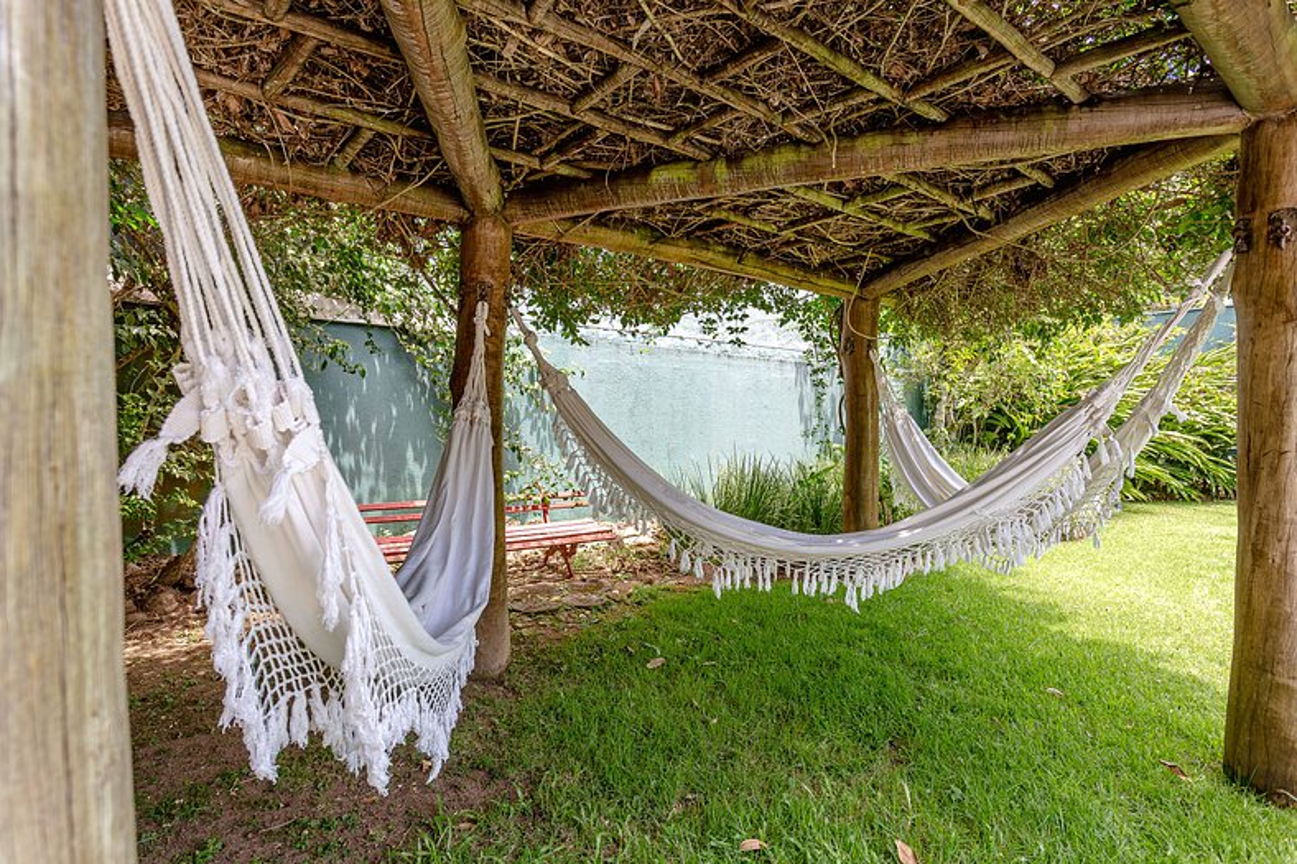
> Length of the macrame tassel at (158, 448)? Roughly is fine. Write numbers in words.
twenty-one centimetres
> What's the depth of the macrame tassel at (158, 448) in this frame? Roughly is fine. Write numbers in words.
one hundred forty-one centimetres
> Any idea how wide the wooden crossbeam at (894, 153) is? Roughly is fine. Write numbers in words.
twelve centimetres
